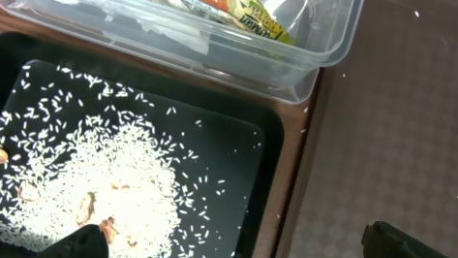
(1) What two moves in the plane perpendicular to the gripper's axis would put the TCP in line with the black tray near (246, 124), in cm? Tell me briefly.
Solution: Shift 1.3 centimetres to the right and 6.1 centimetres down.
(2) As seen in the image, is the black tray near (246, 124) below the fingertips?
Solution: No.
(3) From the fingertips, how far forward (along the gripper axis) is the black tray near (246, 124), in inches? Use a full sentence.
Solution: Moving straight along its axis, the tool tip reaches the level of the black tray near (246, 124) after 8.2 inches.
